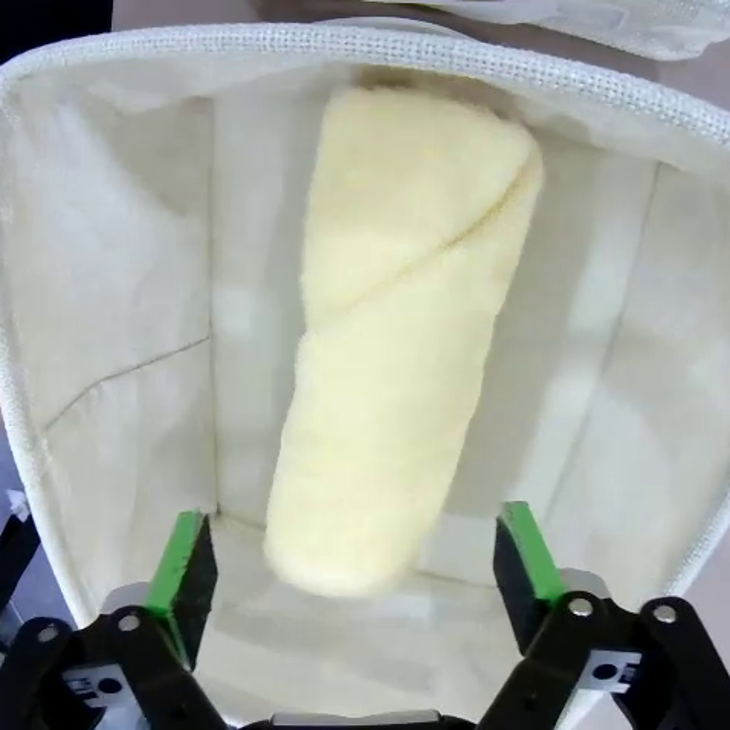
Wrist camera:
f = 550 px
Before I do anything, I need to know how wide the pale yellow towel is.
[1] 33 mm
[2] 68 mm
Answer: 2
